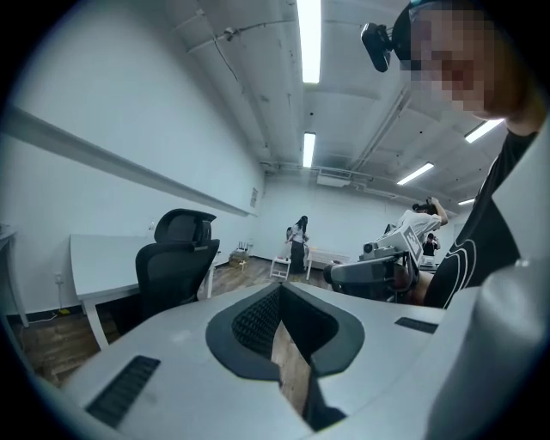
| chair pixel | (172, 267) |
